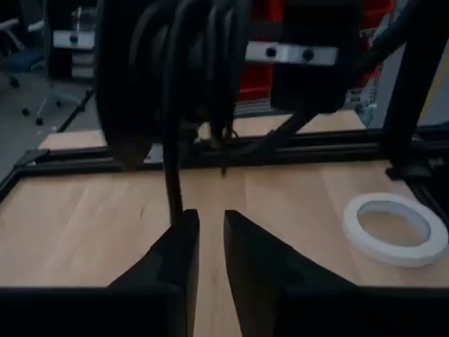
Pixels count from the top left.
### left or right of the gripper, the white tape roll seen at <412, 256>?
right

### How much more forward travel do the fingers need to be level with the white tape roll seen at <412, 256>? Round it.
0.20 metres

